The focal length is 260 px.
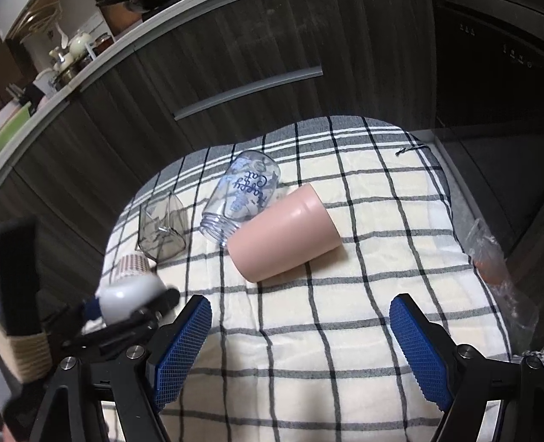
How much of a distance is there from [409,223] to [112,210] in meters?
1.170

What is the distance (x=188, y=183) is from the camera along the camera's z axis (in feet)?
1.574

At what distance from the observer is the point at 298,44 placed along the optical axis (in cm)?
71.0

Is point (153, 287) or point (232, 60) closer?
point (153, 287)

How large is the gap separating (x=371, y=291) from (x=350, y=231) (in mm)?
79

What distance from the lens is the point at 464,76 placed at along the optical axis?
0.504 metres

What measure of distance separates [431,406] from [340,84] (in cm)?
92.1

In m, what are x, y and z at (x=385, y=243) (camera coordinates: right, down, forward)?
(0.124, 0.024, 0.270)

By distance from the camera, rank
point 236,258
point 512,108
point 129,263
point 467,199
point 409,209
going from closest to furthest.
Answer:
point 236,258 < point 409,209 < point 129,263 < point 512,108 < point 467,199

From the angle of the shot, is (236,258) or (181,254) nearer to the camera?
(236,258)

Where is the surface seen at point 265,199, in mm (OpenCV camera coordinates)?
(-8, -27, 332)

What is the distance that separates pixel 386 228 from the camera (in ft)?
0.921

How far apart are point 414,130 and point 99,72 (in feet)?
4.243

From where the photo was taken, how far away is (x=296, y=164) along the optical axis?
1.319ft

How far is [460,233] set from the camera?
0.646m

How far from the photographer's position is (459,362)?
5.9 centimetres

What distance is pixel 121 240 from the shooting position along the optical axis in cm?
45.4

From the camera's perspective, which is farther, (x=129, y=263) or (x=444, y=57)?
(x=444, y=57)

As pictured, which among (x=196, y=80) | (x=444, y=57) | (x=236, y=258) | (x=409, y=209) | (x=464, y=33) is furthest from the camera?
(x=196, y=80)

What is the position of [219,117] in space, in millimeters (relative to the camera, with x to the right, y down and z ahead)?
(-209, -397, 956)

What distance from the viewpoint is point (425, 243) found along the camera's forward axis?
0.251 m

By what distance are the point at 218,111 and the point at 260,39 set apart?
0.327 meters

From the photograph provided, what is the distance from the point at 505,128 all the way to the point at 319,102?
63.6cm
